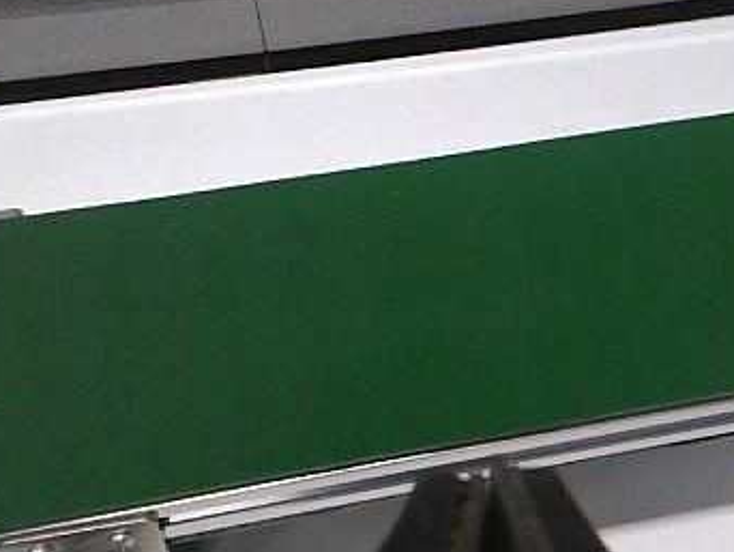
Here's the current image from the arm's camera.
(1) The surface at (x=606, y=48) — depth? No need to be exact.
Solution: about 62 cm
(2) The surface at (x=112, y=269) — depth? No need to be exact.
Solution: about 42 cm
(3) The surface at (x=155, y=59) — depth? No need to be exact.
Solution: about 62 cm
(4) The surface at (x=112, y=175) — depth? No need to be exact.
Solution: about 57 cm
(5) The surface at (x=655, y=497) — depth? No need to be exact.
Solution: about 41 cm
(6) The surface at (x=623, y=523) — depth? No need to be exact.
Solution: about 40 cm
